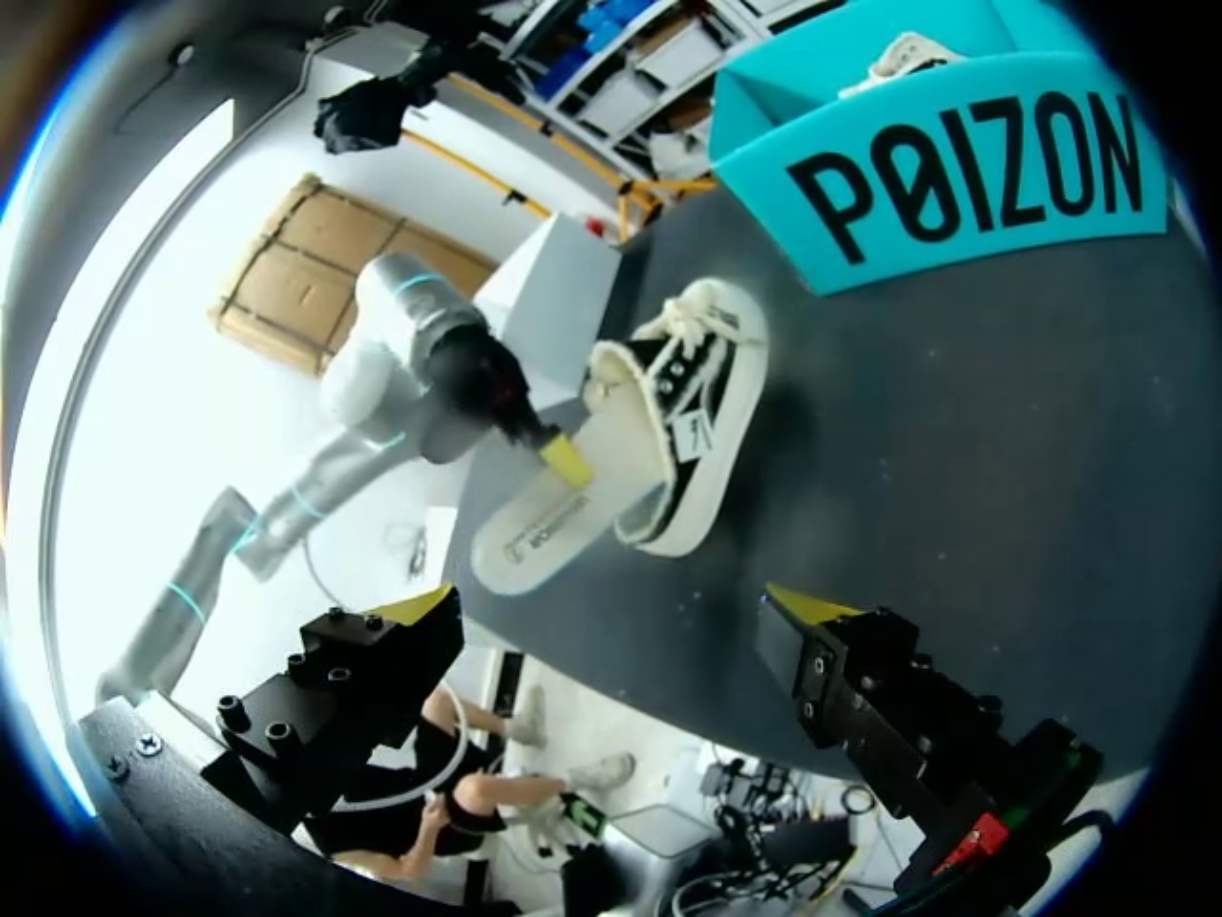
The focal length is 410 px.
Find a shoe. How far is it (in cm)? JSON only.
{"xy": [694, 362], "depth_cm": 30.2}
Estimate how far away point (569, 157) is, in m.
1.94
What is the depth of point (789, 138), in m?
0.17
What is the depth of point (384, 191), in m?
1.48
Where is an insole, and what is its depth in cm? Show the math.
Position in the image: (548, 524)
Edges: (544, 470), (605, 530)
Size in pixels = sqrt((605 - 544)**2 + (530 - 470)**2) = 86 px
Real size ~ 6.4 cm
Distance = focal length * real size / size in pixels = 410 * 6.4 / 86 = 30.5 cm
